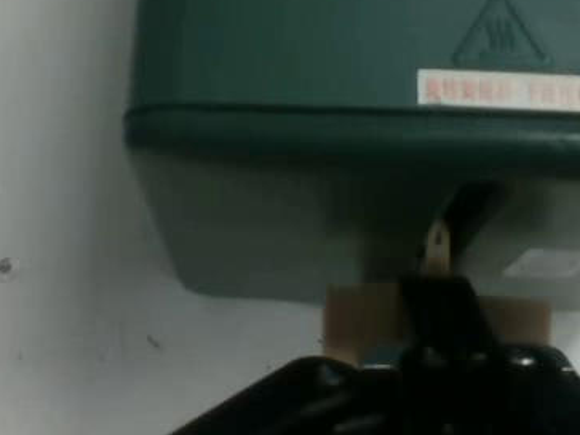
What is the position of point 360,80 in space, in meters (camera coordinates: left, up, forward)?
(-0.011, 0.022, 0.157)

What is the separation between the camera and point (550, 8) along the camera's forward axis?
15.9 cm

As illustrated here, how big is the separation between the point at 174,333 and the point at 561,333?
119 millimetres

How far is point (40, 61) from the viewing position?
0.322 metres

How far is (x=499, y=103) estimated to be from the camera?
156 millimetres

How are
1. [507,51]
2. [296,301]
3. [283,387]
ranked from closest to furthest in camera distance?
[283,387]
[507,51]
[296,301]

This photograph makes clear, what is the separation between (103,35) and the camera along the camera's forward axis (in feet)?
1.066

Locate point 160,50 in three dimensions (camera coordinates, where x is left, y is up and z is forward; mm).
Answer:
(21, 28, 159)

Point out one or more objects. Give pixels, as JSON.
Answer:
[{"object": "lever", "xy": [360, 323]}]

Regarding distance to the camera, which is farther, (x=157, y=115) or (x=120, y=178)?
(x=120, y=178)

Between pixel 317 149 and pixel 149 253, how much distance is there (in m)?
0.161

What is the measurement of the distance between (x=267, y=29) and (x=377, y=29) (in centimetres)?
1.8

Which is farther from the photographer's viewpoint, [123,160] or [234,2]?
[123,160]

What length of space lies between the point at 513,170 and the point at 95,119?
0.191 m

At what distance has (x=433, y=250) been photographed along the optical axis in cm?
20.1

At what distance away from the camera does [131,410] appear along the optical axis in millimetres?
297

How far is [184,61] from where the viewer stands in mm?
157

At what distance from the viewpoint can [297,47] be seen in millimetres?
158
